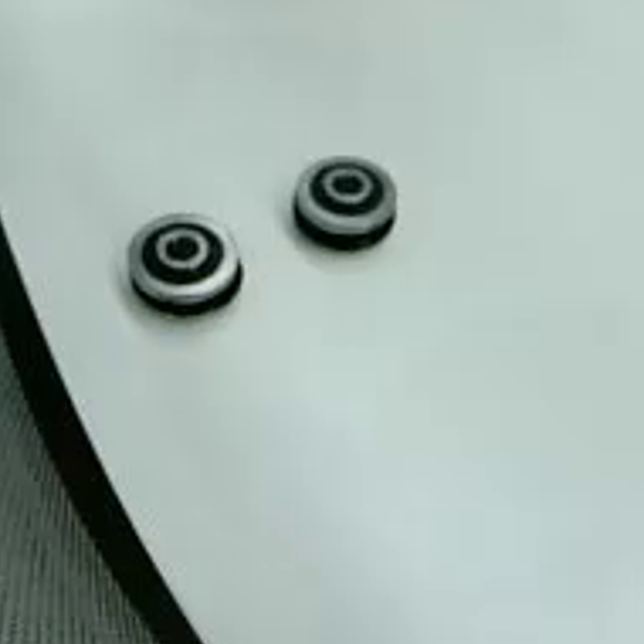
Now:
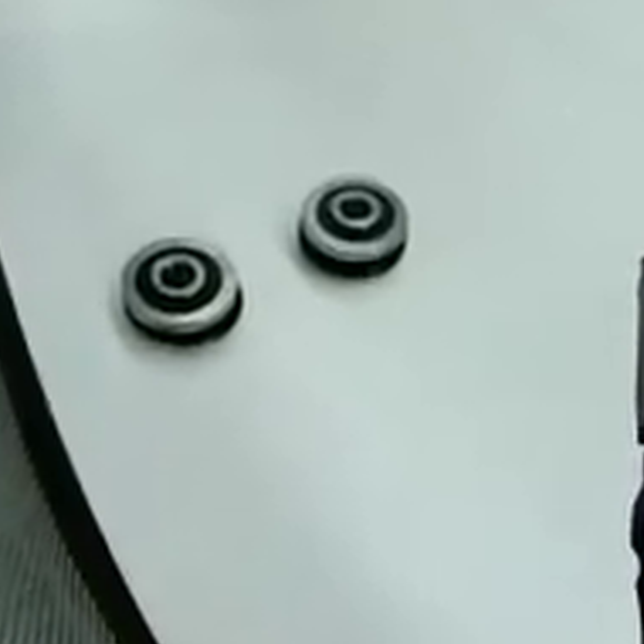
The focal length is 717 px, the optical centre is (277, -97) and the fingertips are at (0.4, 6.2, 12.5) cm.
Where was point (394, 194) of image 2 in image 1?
[383, 172]
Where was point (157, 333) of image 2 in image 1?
[162, 304]
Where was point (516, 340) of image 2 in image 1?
[510, 311]
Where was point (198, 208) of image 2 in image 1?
[196, 186]
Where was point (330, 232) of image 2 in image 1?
[323, 207]
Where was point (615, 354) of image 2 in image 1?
out of view
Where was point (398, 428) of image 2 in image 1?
[399, 395]
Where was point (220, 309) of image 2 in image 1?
[221, 281]
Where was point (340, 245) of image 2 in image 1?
[333, 220]
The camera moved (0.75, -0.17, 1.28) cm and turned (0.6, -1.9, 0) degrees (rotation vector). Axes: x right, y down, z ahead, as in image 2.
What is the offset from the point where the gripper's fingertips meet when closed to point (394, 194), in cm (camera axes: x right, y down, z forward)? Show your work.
Same point in image 1: (383, 172)
Lens distortion: too large to triangulate
Depth ≈ 26.8 cm
Right of the camera ≈ 4.7 cm
Down from the camera ≈ 11.7 cm
Offset = (right, down, depth) - fingertips = (4.7, 11.7, 26.8) - (0.4, 6.2, 12.5) = (4.3, 5.5, 14.3) cm
Would the fingertips close on that exact spot? no
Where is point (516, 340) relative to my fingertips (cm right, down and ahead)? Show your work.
Same point in image 1: (510, 311)
Lens distortion: too large to triangulate
Depth ≈ 22.0 cm
Right of the camera ≈ 8.9 cm
Down from the camera ≈ 16.3 cm
Offset = (right, down, depth) - fingertips = (8.9, 16.3, 22.0) - (0.4, 6.2, 12.5) = (8.5, 10.1, 9.5) cm
Would the fingertips close on that exact spot? no
